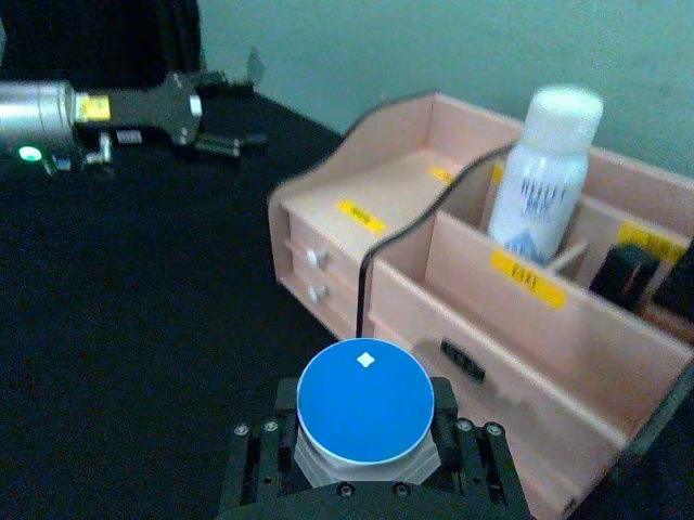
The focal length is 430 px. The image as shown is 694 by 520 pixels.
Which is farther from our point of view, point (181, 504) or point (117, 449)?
point (117, 449)

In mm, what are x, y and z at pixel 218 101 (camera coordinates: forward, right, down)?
(770, -227, -289)

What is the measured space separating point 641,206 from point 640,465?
0.168 m

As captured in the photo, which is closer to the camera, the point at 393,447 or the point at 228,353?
the point at 393,447

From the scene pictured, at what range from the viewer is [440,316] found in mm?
242

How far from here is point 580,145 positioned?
0.222 meters

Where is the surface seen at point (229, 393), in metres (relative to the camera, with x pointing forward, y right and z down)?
(0.302, -0.081, 0.095)

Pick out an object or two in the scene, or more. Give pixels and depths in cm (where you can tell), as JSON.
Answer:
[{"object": "watermelon frost", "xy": [365, 398]}, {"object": "tiered storage box", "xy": [509, 326], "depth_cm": 27.9}]

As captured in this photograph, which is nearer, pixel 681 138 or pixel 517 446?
pixel 517 446

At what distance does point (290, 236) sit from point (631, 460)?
0.270m

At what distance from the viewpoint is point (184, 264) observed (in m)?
0.410

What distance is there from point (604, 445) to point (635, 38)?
0.322m

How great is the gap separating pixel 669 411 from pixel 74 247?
48.5cm

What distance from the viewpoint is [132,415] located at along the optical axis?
0.287 meters

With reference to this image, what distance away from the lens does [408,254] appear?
0.296m

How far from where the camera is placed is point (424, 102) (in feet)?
1.285

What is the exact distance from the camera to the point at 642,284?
0.231 metres

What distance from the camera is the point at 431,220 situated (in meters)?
0.293
